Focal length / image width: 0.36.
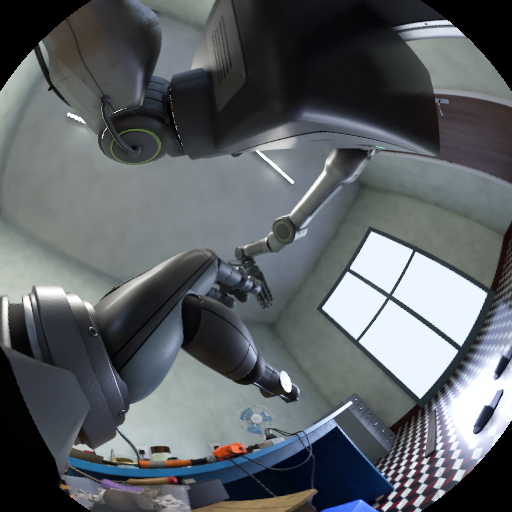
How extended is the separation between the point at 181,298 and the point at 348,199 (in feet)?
10.776

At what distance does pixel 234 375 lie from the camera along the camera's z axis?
9.1cm

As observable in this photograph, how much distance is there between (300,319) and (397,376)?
176.3 cm

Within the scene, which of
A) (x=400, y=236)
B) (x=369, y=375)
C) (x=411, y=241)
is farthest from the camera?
(x=400, y=236)

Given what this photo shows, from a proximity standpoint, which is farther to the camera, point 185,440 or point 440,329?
point 440,329

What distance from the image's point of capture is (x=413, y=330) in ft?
4.758

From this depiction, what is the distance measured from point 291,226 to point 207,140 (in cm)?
46.9

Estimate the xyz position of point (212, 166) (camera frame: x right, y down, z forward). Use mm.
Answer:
(-457, -941, 1735)

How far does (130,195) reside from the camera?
148.3 cm

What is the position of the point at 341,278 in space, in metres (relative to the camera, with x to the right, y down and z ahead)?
(1.268, 0.334, 2.505)

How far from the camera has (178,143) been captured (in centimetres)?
18.0

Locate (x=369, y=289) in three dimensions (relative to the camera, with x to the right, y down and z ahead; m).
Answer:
(1.533, 0.453, 2.124)

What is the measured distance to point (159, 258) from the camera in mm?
1886

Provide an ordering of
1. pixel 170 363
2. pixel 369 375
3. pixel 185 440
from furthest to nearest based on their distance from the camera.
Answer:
pixel 369 375 → pixel 185 440 → pixel 170 363

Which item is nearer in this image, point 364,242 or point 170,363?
point 170,363

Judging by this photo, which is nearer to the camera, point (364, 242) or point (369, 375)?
point (369, 375)

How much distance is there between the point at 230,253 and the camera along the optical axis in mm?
2255

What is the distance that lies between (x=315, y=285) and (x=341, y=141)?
2884 millimetres

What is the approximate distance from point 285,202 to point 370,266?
148.9 cm

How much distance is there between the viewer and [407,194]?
1989 millimetres

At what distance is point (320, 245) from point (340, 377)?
2.052m

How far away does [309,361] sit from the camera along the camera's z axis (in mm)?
2344

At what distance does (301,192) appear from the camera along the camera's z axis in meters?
2.323
